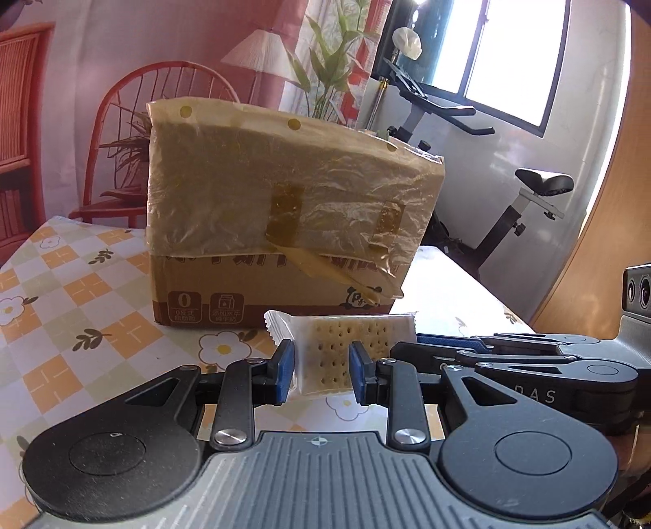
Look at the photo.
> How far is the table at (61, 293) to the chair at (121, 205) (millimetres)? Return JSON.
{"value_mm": 405}
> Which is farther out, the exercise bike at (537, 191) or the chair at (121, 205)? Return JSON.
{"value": "exercise bike"}
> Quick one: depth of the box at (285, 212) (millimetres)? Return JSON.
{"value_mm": 267}
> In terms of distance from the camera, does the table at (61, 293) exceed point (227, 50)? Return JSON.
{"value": false}
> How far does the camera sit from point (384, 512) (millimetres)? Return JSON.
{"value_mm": 39}
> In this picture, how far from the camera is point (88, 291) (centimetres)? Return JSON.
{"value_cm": 30.5}
